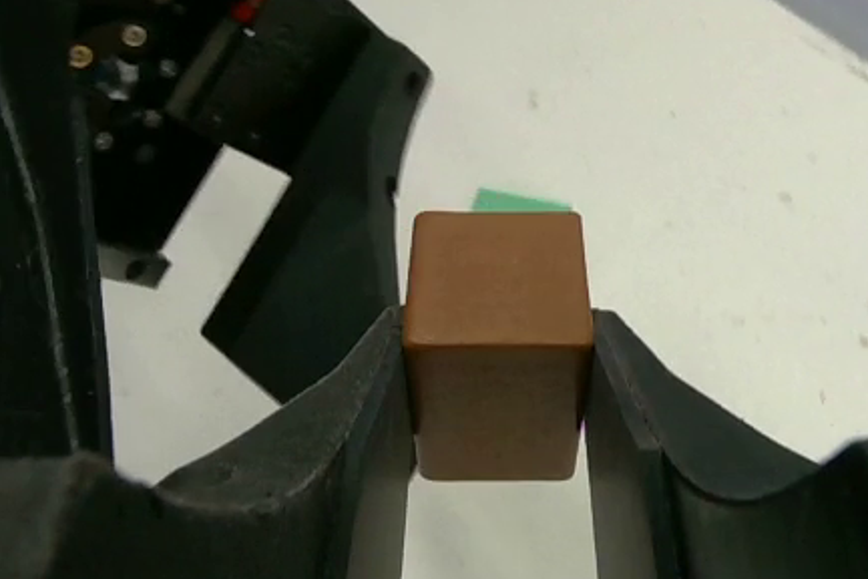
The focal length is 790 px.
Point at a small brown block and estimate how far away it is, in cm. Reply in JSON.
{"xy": [499, 324], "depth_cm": 11.5}
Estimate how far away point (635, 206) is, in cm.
47.7
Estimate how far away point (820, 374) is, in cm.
41.4
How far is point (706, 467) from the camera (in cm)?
7.4
